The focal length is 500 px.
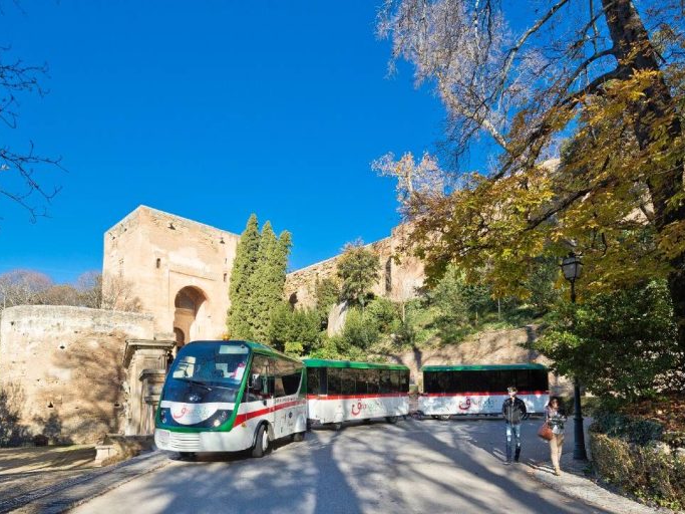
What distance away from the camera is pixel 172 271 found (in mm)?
39453

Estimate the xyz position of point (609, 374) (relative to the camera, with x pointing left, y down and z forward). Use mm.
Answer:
(-4651, 2056, 8704)

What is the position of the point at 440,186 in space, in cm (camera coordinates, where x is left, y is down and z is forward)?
(-262, -188, 1336)

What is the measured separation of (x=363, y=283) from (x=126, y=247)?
18258mm

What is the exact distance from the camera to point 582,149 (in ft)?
31.1

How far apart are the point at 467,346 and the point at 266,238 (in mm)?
21434

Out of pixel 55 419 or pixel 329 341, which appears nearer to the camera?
pixel 55 419

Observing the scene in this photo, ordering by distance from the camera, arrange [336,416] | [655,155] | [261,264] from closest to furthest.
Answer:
1. [655,155]
2. [336,416]
3. [261,264]

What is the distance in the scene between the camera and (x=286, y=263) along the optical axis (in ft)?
140

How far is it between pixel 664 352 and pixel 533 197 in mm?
3760

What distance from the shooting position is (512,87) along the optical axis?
10.4 m

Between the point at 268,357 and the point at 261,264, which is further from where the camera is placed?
the point at 261,264

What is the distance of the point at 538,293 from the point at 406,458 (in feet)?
56.3

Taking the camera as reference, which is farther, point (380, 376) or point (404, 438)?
point (380, 376)

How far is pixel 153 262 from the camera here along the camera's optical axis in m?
38.1

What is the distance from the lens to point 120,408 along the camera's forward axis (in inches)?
1030

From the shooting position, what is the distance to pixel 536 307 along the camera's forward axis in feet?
91.9

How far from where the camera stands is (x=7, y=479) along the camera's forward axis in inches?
456

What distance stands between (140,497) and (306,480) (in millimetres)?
2436

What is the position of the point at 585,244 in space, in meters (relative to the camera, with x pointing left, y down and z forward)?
(-4.97, -0.26, 10.24)

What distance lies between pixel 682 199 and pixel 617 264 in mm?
1518

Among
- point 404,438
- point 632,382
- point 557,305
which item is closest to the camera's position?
point 632,382

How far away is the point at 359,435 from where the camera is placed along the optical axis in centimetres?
1517
